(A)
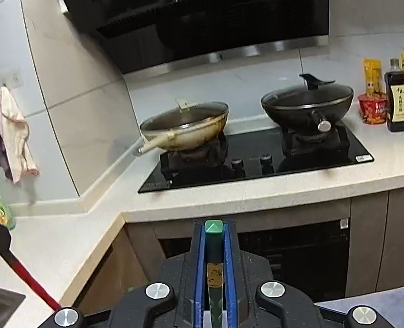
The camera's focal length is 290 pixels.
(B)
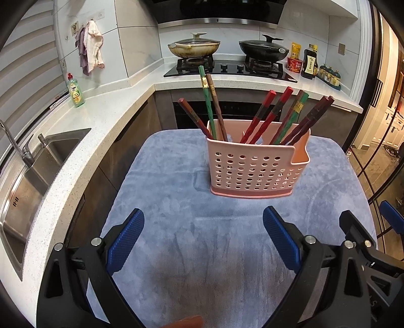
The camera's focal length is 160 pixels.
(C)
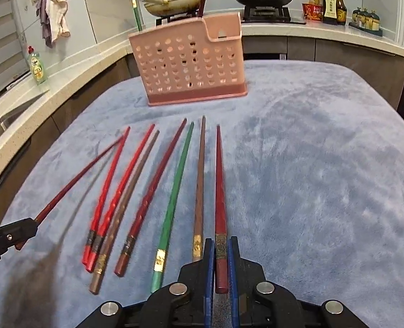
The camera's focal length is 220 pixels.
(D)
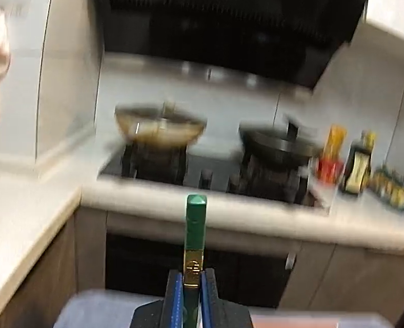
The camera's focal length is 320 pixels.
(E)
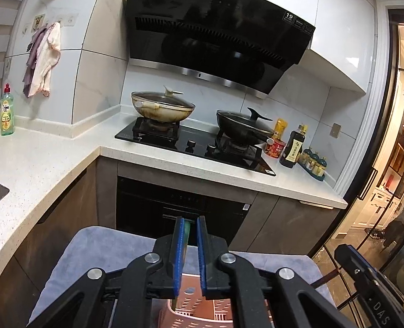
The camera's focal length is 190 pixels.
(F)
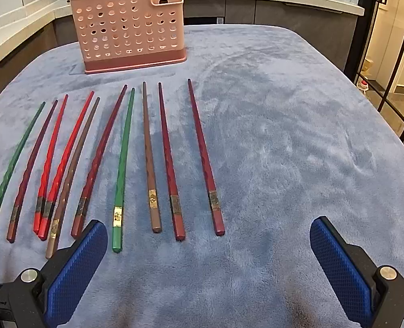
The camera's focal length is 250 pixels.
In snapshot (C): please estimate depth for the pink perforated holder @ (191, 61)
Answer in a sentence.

Seen from the camera, the pink perforated holder @ (191, 61) lies at a depth of 33.6 cm.

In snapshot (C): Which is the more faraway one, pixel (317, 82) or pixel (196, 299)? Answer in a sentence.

As for pixel (317, 82) and pixel (196, 299), the farther away is pixel (317, 82).

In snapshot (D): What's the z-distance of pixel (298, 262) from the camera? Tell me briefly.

The distance from the camera to pixel (298, 262) is 93.9 cm.

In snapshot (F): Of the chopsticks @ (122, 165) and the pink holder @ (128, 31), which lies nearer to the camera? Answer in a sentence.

Out of the chopsticks @ (122, 165) and the pink holder @ (128, 31), closest to the camera is the chopsticks.

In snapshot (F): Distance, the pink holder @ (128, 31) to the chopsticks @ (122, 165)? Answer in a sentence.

Between the pink holder @ (128, 31) and the chopsticks @ (122, 165), the distance is 23.9 cm.

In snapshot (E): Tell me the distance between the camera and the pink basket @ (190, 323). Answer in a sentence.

In camera coordinates, the pink basket @ (190, 323) has a depth of 16.9 cm.

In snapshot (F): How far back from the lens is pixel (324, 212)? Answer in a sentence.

The distance from the camera to pixel (324, 212) comes out to 19.5 cm.

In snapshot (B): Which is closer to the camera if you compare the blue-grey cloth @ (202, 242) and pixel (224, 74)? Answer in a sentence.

Of the blue-grey cloth @ (202, 242) and pixel (224, 74), the one in front from the camera's view is the blue-grey cloth @ (202, 242).

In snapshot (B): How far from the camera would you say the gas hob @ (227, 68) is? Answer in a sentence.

As far as I can tell, the gas hob @ (227, 68) is 73.4 cm from the camera.

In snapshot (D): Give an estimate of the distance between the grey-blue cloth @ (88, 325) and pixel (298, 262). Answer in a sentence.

A string stretched from the grey-blue cloth @ (88, 325) to pixel (298, 262) would measure 69.2 cm.

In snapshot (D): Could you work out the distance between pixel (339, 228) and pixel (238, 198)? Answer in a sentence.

The segment joining pixel (339, 228) and pixel (238, 198) has a length of 33.6 cm.

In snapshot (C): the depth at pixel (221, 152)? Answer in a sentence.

The estimated depth of pixel (221, 152) from the camera is 26.4 cm.

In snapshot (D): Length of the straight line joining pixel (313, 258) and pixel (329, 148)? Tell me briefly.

Going straight from pixel (313, 258) to pixel (329, 148) covers 64.2 cm.

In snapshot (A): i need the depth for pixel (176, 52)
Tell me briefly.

The camera sees pixel (176, 52) at a depth of 114.4 cm.

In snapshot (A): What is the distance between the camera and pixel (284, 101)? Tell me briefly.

Pixel (284, 101) lies at roughly 89.4 cm from the camera.

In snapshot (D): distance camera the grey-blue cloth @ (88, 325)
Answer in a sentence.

Along the camera's viewing axis, the grey-blue cloth @ (88, 325) is 46.7 cm out.

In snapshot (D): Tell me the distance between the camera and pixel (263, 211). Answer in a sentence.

The distance from the camera to pixel (263, 211) comes out to 91.5 cm.

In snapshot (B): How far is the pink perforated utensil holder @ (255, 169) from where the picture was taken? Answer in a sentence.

From where the picture was taken, the pink perforated utensil holder @ (255, 169) is about 24.7 cm away.

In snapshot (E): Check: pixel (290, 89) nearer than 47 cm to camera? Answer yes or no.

No

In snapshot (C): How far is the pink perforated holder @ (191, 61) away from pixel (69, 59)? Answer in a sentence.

Measured point to point, the pink perforated holder @ (191, 61) and pixel (69, 59) are 93.7 cm apart.

